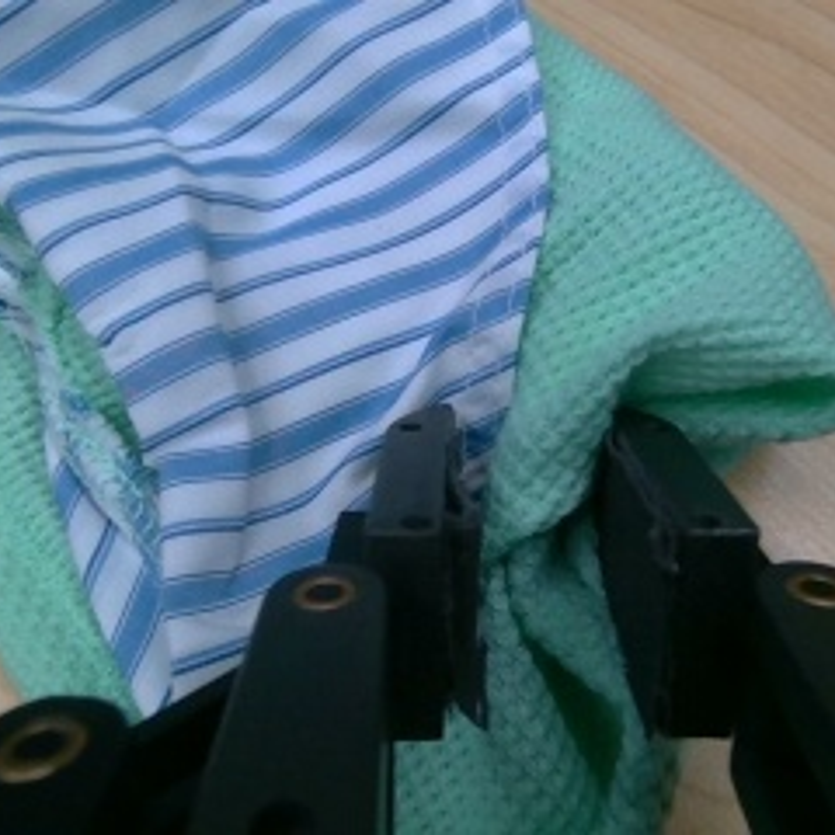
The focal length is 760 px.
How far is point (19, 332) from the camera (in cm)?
10.6
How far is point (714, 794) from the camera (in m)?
0.084
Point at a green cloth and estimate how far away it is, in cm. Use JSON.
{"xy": [680, 325], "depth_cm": 8.7}
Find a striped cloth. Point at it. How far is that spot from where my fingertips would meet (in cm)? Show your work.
Where the fingertips would meet: pixel (521, 461), depth ≈ 11.2 cm
Striped cloth: pixel (248, 168), depth ≈ 11.8 cm
Ahead = object depth − fingertip depth = 11.8 − 11.2 = 0.6 cm
Right of the fingertips ≈ -4.2 cm
Down from the fingertips ≈ -4.5 cm
Straight-line distance = √(ahead² + right² + down²) = √(0.6² + (-4.2)² + (-4.5)²) = 6.2 cm
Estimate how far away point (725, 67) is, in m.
0.152
